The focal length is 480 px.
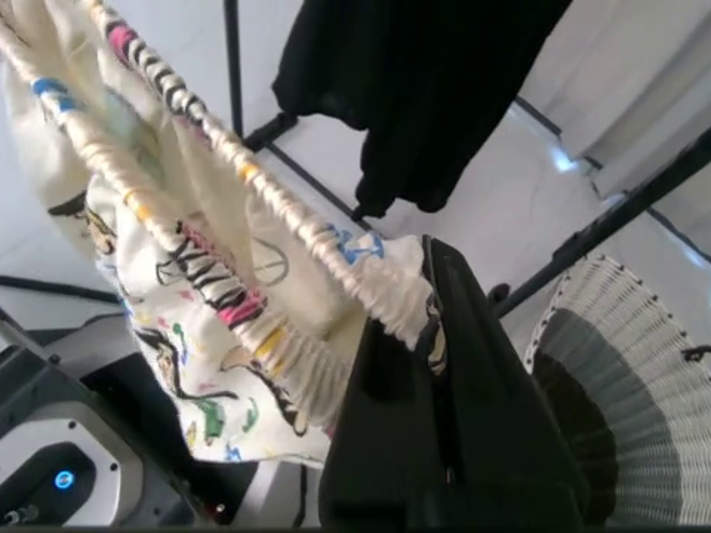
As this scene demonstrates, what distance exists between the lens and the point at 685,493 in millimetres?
726

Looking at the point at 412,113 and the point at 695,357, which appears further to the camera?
the point at 695,357

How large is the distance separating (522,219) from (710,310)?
0.601 meters

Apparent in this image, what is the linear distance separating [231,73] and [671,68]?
3.305ft

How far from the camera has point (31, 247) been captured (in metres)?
1.039

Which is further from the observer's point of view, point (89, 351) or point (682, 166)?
point (89, 351)

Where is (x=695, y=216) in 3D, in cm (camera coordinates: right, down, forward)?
(96.9, -14.2, 131.0)

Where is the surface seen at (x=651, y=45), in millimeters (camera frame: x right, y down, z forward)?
(720, -540, 1124)

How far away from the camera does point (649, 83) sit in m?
1.132

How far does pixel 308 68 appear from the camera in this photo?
1.495 feet

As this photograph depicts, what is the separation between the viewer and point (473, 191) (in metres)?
1.319

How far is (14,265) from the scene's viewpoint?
40.09 inches

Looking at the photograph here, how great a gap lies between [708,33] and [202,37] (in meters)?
1.264

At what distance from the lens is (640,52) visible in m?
1.156

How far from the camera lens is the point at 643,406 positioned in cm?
82.1

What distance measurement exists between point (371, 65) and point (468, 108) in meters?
0.220

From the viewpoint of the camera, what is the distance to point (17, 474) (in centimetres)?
45.9

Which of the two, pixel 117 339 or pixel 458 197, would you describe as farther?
pixel 458 197

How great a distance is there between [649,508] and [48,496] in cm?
87.1

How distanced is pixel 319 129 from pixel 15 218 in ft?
2.390

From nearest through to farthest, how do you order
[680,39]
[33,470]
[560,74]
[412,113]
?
[33,470]
[412,113]
[680,39]
[560,74]

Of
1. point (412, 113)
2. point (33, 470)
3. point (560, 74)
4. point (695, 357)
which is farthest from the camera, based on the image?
point (560, 74)

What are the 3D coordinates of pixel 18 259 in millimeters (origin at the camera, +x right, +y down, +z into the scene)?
(-697, -14, 1024)
